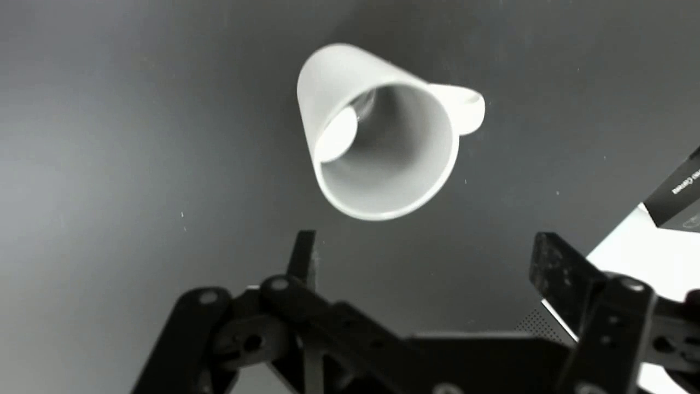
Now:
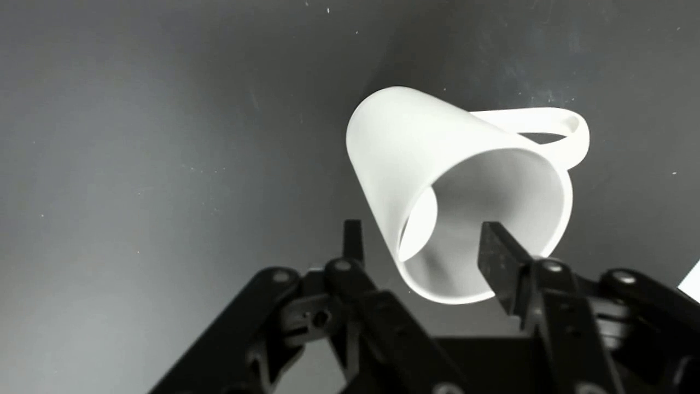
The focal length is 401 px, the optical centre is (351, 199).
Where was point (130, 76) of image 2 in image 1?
out of view
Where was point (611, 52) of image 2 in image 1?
[527, 72]
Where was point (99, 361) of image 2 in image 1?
[8, 235]
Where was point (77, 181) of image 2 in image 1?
[35, 46]
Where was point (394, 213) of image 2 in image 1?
[314, 120]
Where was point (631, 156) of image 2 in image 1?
[529, 167]
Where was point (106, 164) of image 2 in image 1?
[68, 38]
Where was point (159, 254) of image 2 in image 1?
[97, 141]
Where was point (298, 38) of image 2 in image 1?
out of view
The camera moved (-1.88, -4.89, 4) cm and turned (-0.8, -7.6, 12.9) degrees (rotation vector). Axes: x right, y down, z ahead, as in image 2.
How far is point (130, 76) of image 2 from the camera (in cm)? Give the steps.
Match in image 1: out of view, so can't triangulate
Estimated depth: about 23.1 cm
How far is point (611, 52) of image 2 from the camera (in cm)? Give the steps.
Match in image 1: (527, 72)
Lens distortion: small
Without the rotation = (527, 72) rotated by (0.8, 7.6, -12.9) degrees = (558, 12)
Disparity in x = 558 - 611 = -53 px
Pixels from centre = 558 - 351 = 207 px
Depth = (focal length * move right - pixels from centre * move ahead) / disparity = (401 * (-1.88) - 207 * 4) / (-53) = (-753.88 - 828) / (-53) = -1581.88 / (-53) = 29.8 cm
